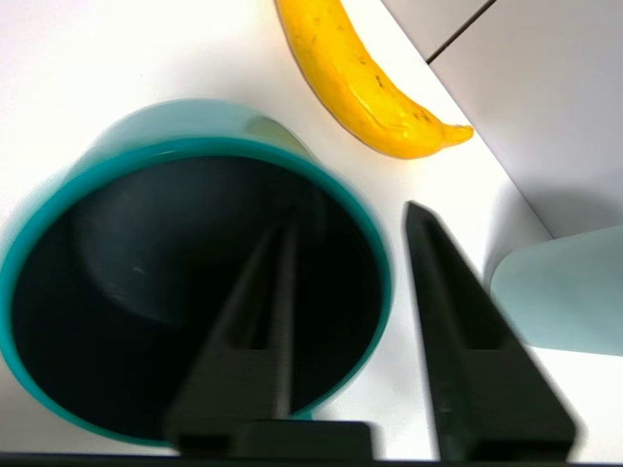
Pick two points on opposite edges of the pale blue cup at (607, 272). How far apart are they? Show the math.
True size ≈ 6.9 cm
Opposite edges: (607, 228), (607, 354)
Size in pixels = 354 - 228 = 126 px
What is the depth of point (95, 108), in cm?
24.3
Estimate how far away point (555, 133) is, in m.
0.276
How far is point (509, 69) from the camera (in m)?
0.271
